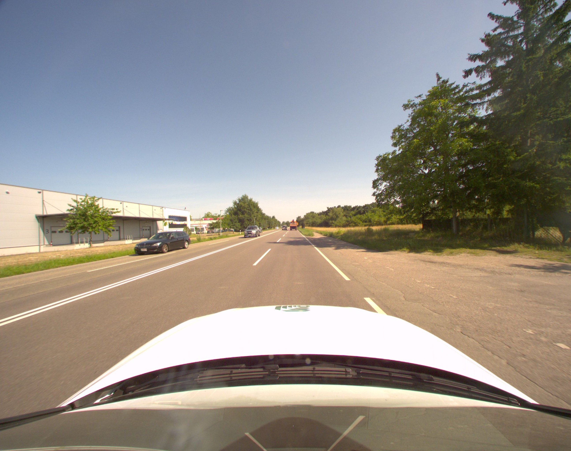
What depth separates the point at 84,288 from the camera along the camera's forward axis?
220 inches

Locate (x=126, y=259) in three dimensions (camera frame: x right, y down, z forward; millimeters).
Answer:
(-9129, 1954, 11950)

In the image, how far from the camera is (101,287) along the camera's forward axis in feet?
18.3

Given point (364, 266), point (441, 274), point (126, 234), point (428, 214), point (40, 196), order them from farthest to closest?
point (126, 234) > point (40, 196) > point (428, 214) > point (364, 266) > point (441, 274)

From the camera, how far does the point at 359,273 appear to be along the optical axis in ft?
22.7

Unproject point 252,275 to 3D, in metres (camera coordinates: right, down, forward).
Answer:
(-1.18, 1.61, 6.76)

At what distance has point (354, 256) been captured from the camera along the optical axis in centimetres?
1095

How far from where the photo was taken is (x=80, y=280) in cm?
678

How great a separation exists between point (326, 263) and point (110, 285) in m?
6.90

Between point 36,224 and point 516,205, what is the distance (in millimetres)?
53630

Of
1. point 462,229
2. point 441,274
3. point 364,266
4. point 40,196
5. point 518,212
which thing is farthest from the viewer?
point 40,196

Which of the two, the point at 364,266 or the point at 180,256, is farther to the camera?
the point at 180,256

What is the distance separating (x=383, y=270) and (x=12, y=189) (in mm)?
46454

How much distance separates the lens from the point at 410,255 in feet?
35.2

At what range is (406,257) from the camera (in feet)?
34.4

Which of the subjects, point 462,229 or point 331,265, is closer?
point 331,265

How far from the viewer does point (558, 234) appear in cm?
1179

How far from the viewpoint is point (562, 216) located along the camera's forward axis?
10.7 meters

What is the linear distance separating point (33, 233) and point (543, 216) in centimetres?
5467

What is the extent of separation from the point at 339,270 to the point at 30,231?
149 ft

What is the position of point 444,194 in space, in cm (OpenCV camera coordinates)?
(1008, -192, 1385)

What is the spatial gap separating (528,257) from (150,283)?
44.2ft

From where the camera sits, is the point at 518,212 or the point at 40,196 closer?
the point at 518,212
